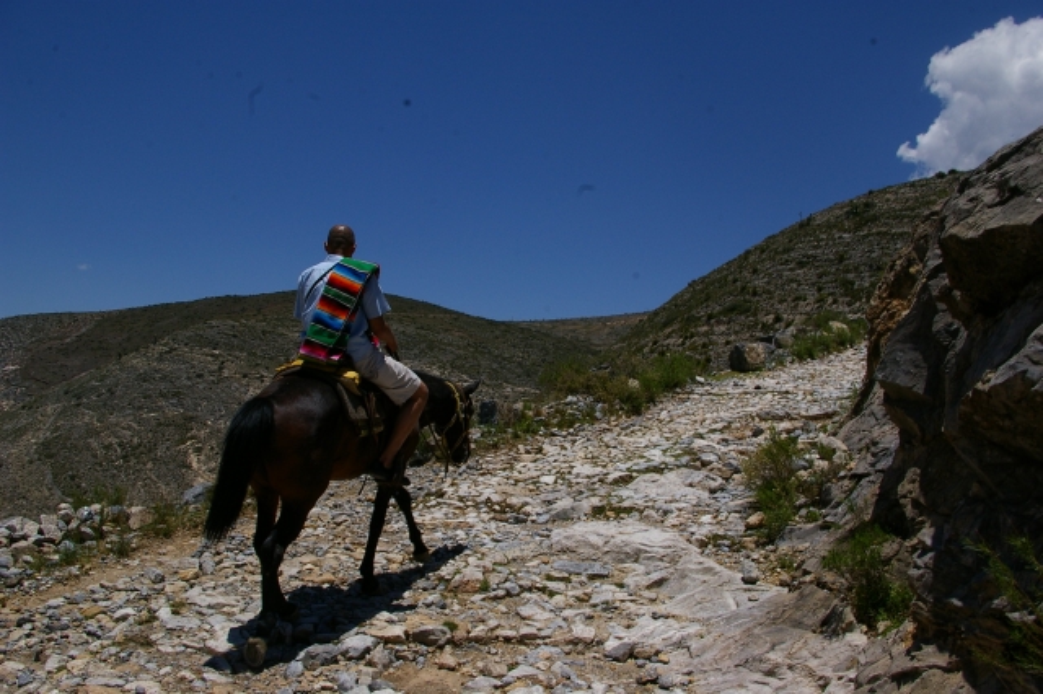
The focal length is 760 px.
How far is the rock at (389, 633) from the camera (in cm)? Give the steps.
Edge pixels: (367, 633), (405, 633)
Actual size ≈ 24.0 cm
Size in pixels = 405 - 367 = 38 px
Distance from the camera = focal length · actual size / size in pixels = 760 · 24.0 / 38 = 480.0 cm
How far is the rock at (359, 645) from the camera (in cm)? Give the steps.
Edge pixels: (342, 654), (377, 638)
Actual size ≈ 22.7 cm
Size in pixels = √((377 - 342)² + (654 - 638)²) = 38 px
Distance from the camera = focal length · actual size / size in pixels = 760 · 22.7 / 38 = 454.0 cm
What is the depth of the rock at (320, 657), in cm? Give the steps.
Edge pixels: (295, 660), (340, 649)
Actual size ≈ 26.7 cm
Size in pixels = √((340 - 295)² + (660 - 649)²) = 46 px
Distance from the camera = focal length · actual size / size in pixels = 760 · 26.7 / 46 = 441.1 cm
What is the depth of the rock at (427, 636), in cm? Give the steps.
Edge pixels: (409, 635), (451, 635)
Actual size ≈ 25.6 cm
Size in pixels = 451 - 409 = 42 px
Distance from the camera = focal length · actual size / size in pixels = 760 · 25.6 / 42 = 463.2 cm
